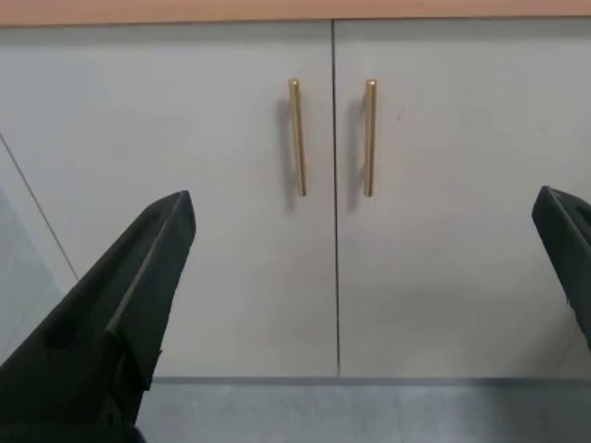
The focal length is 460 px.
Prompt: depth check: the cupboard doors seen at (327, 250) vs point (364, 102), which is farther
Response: cupboard doors seen at (327, 250)

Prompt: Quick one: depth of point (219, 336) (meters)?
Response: 0.810

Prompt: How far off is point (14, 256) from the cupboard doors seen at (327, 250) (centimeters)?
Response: 42.9

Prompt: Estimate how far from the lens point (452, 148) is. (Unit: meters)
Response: 0.538

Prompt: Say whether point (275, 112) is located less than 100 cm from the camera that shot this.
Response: yes

